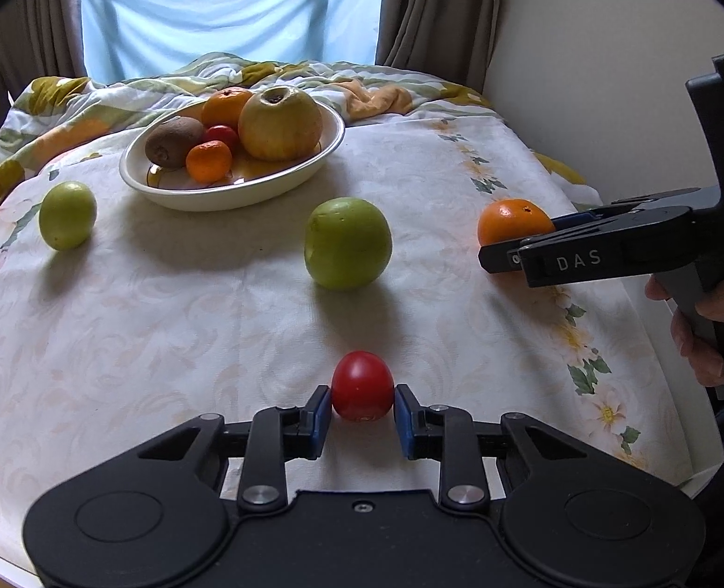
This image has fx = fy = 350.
The large green round fruit seen at (347, 242) and the small mandarin seen at (209, 161): which of them is farther from the lens? Tell me briefly.
My answer is the small mandarin.
So how far is the large yellow apple seen at (279, 123) from the small red tomato seen at (363, 391) (millimeters)? Tell me briefly.
It's about 212 mm.
Please determine how far apart the counter seen at (175, 326) and the large green round fruit seen at (347, 242) are. (Unit: millimeters) Tell me briefly.
About 108 mm, straight-line.
Depth-wise, how much farther is the orange seen at (225, 107) than the counter seen at (175, 326) (millimeters)? Tell me briefly.
It's 90 mm deeper.
